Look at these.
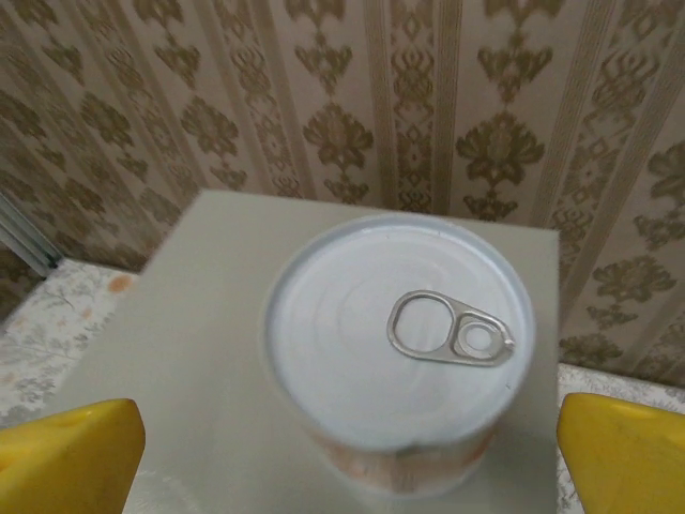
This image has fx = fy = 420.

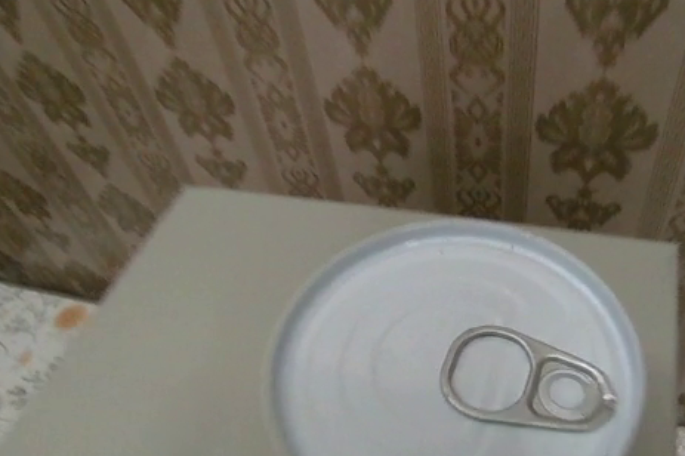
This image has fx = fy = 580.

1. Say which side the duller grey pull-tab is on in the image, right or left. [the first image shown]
Right.
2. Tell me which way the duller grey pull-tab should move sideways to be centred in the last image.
Left.
